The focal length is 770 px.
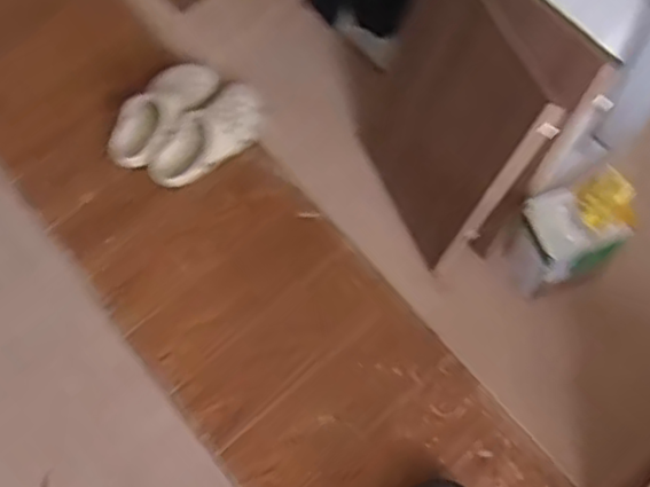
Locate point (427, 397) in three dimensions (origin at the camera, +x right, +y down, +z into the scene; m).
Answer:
(0.183, 0.275, 1.375)

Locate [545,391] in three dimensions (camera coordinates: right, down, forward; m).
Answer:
(0.409, 0.275, 1.430)

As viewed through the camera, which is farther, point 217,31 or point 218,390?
point 217,31

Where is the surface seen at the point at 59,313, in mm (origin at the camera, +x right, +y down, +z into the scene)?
(-521, 137, 1497)

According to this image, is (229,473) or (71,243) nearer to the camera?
(229,473)

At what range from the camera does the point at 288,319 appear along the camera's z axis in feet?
4.809

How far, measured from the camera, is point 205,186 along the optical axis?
154.8cm

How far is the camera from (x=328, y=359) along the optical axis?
55.89 inches

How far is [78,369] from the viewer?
56.84 inches

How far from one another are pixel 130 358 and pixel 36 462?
244 mm

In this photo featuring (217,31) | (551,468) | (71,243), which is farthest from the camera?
(217,31)

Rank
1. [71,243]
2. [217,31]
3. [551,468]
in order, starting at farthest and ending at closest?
1. [217,31]
2. [71,243]
3. [551,468]

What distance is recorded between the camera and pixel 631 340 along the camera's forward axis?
1.388 meters

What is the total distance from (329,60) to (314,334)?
58.9cm

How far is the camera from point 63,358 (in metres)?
1.458

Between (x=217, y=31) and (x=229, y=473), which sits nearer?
(x=229, y=473)

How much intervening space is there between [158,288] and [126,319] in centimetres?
8.6

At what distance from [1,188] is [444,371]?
38.66 inches

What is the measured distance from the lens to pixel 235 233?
1534 millimetres

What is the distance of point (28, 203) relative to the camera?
153.7 centimetres

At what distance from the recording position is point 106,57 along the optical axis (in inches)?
64.94

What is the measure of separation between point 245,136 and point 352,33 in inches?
11.60

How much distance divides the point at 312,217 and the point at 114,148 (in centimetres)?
43.1
